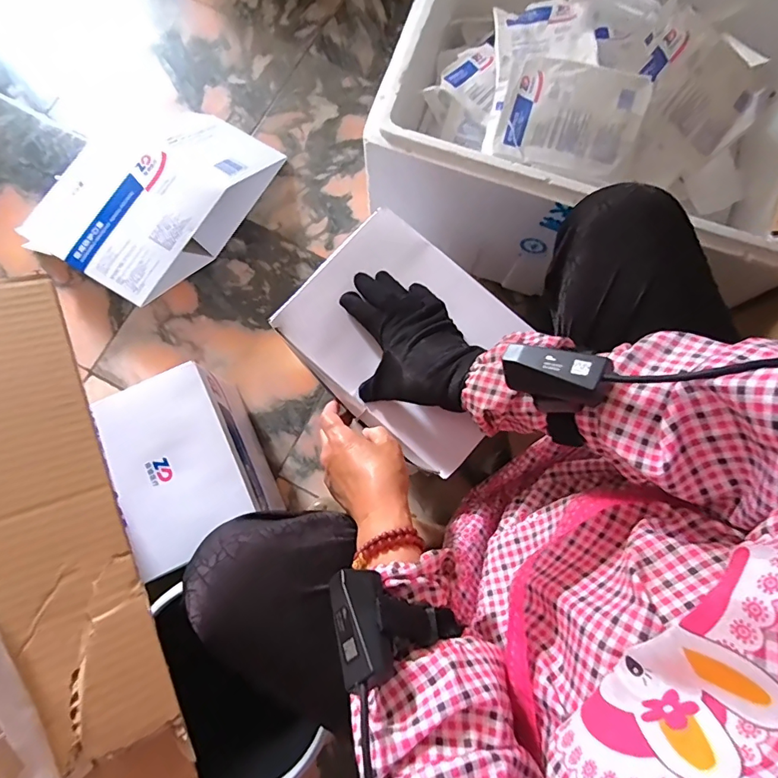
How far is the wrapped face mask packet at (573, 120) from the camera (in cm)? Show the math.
Opposite edges: (506, 98), (637, 136)
Physical size ≈ 17.7 cm
Apparent size = sqrt((637 - 506)^2 + (136 - 98)^2) = 136 px
Focal length ≈ 450 px
Depth = focal length * physical size / apparent size = 450 * 17.7 / 136 = 58.6 cm
